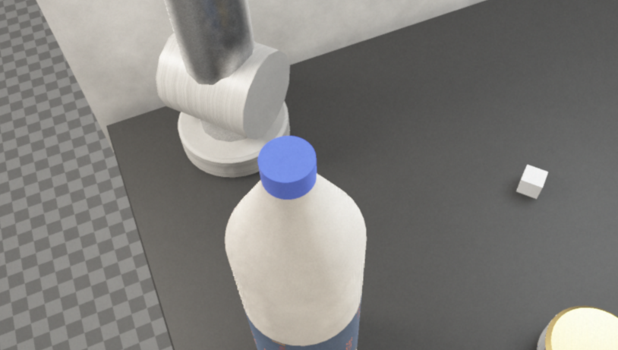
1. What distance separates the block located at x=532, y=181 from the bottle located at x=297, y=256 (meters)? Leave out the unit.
0.394
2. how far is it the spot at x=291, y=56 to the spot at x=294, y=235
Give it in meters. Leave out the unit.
0.526
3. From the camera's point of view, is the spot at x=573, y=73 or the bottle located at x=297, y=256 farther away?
spot at x=573, y=73
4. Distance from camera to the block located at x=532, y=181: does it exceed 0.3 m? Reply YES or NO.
YES.
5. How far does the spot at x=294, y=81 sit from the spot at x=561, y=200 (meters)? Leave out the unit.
0.351
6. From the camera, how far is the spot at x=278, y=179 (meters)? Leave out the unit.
0.295
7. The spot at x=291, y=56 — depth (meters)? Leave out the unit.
0.809
